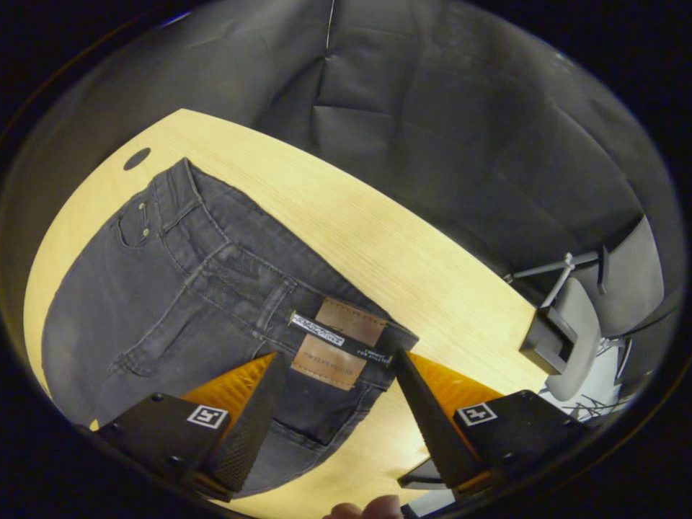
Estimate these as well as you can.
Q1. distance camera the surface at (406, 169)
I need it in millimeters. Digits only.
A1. 736

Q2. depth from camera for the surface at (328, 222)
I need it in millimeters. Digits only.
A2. 200

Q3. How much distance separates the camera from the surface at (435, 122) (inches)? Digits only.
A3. 20.7

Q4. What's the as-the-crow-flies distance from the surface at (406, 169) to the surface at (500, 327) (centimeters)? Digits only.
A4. 70.8

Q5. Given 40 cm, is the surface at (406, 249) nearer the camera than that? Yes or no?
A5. Yes

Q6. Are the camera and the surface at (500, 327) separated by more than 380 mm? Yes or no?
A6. No

